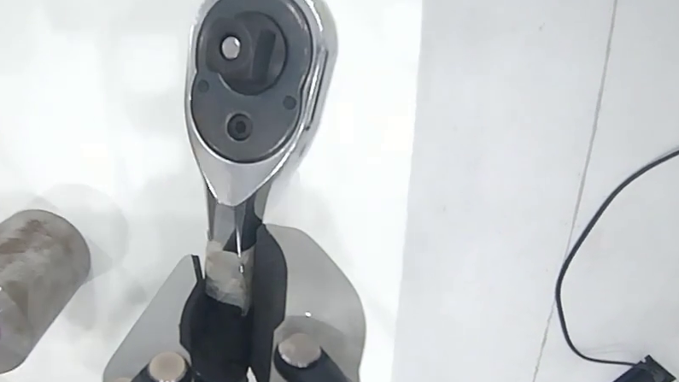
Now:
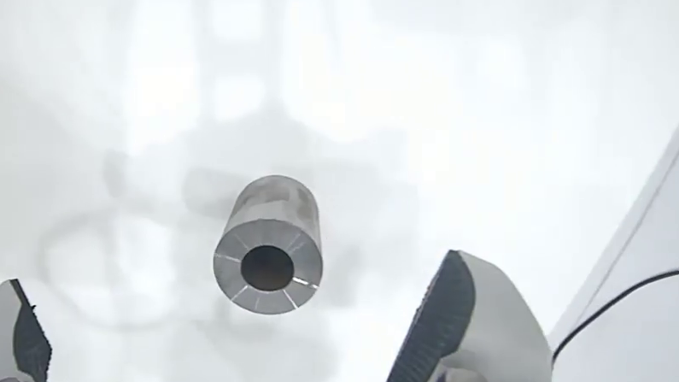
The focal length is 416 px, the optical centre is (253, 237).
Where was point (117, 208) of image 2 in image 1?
out of view
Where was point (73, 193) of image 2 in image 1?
out of view
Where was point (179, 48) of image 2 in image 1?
out of view
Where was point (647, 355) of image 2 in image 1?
[653, 258]
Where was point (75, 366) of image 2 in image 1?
out of view
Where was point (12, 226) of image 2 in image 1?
out of view
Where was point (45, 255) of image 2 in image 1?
out of view
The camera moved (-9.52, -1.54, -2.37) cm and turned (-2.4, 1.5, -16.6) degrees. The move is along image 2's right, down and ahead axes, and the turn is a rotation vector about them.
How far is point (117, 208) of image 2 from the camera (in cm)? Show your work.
In image 1: out of view, so can't triangulate
Depth by eye: about 19.8 cm
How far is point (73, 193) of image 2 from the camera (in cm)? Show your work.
In image 1: out of view, so can't triangulate
Depth by eye: about 19.7 cm
